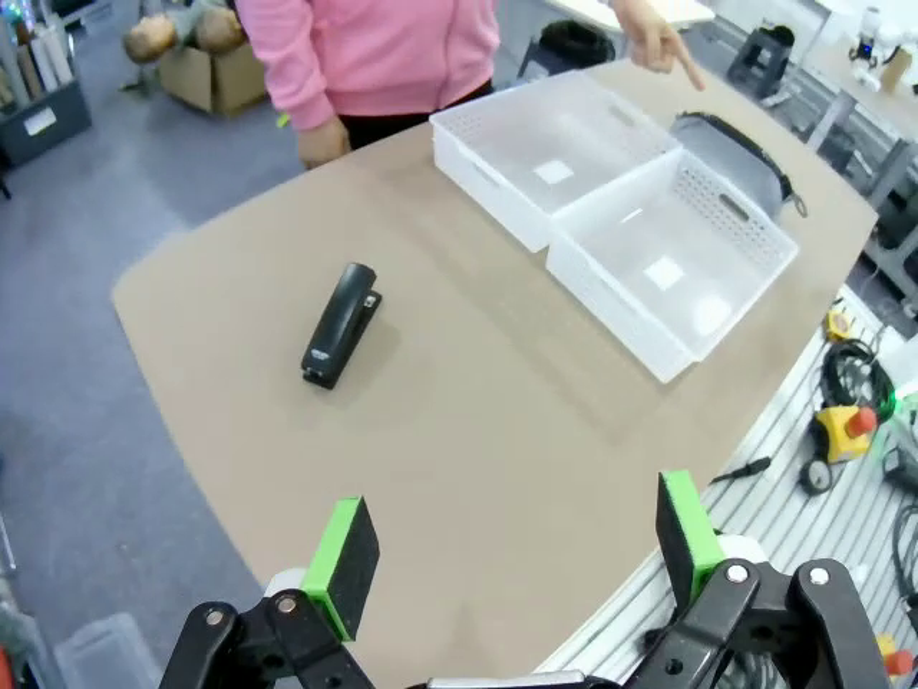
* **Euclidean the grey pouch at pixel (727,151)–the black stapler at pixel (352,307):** 60.5 centimeters
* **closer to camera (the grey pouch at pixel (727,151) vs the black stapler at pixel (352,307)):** The black stapler
